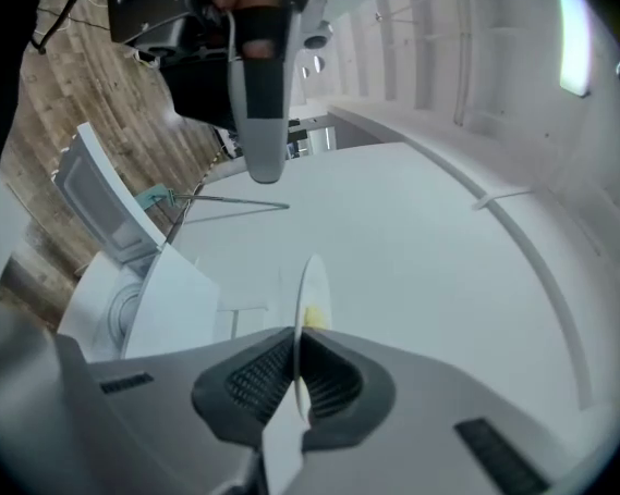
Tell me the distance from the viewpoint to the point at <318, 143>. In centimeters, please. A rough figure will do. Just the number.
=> 424
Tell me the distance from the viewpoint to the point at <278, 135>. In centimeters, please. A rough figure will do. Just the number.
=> 9
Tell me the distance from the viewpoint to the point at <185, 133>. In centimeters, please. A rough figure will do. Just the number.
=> 125
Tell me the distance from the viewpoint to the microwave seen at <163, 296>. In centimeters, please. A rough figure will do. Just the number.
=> 30
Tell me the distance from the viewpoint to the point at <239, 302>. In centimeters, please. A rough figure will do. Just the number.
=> 57
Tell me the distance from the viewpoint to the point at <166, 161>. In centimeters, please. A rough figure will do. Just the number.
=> 102
